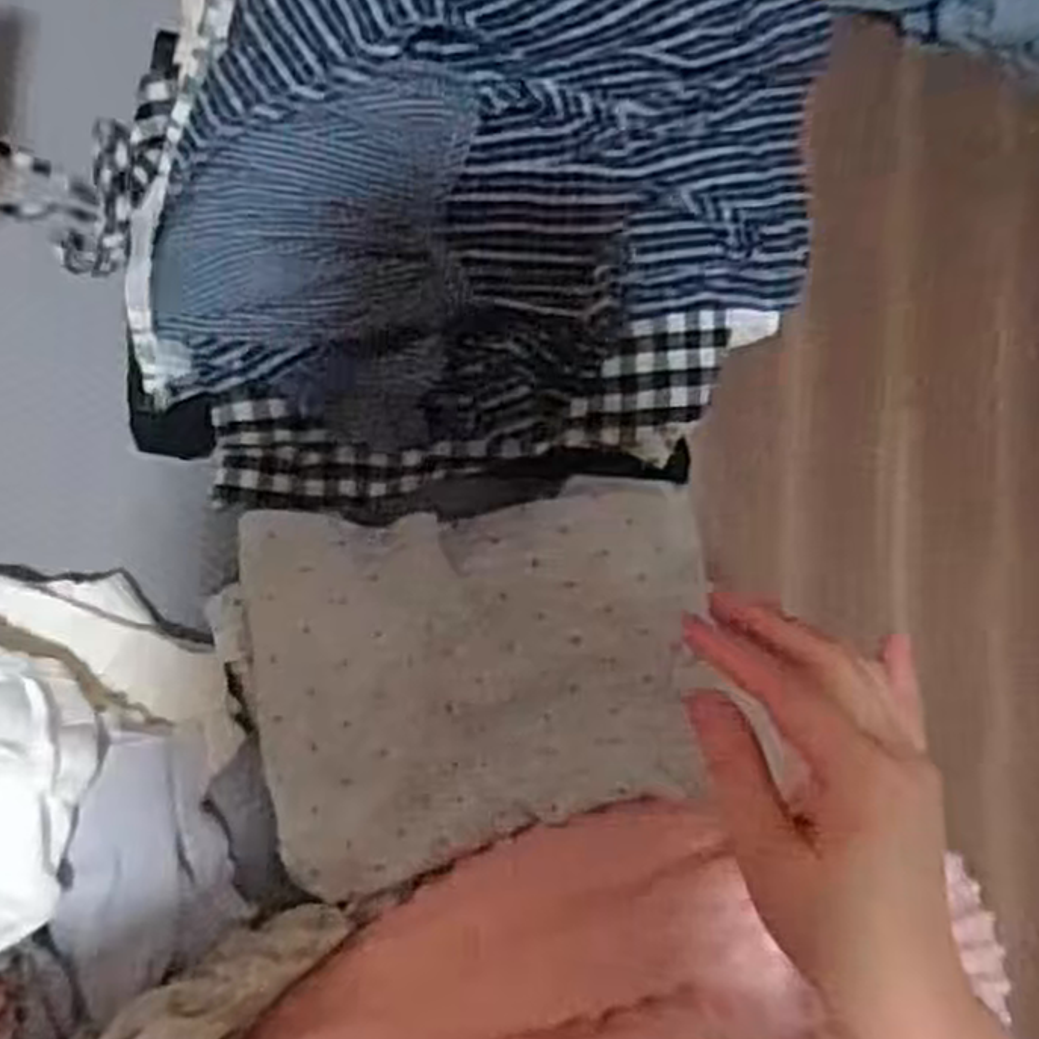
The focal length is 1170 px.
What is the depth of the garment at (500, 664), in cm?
56.0
